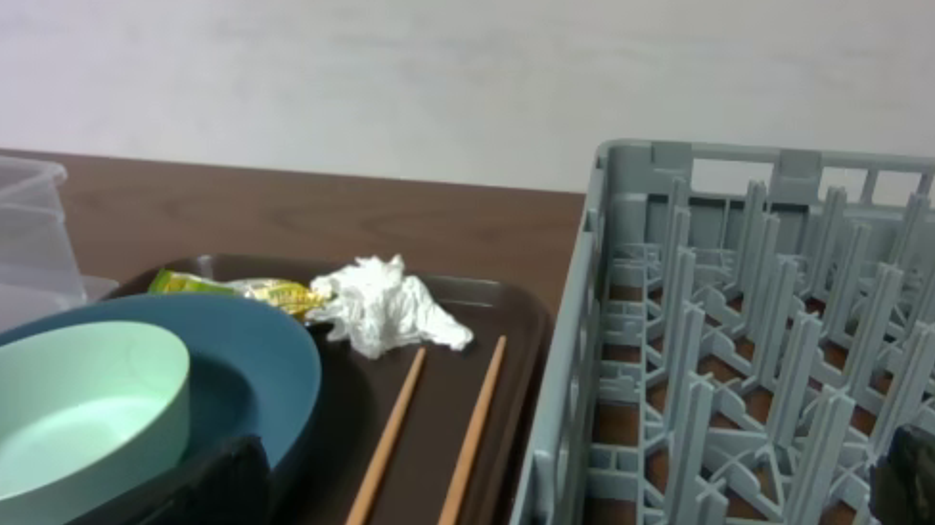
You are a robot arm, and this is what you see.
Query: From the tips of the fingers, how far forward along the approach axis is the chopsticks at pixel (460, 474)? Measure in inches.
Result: The chopsticks at pixel (460, 474): 6.3 inches.
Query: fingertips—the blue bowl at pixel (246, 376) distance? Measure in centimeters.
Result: The fingertips are 31.5 centimeters from the blue bowl at pixel (246, 376).
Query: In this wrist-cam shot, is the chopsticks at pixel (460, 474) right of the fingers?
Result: nope
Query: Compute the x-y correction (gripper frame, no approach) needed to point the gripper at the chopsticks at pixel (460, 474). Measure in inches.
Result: The sideways and vertical offset from the gripper's axis to the chopsticks at pixel (460, 474) is 2.0 inches left and 6.0 inches down.
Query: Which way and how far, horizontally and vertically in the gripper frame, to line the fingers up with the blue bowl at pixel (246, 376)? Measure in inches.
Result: The alignment correction needed for the blue bowl at pixel (246, 376) in the gripper's own frame is 7.1 inches left and 5.3 inches down.
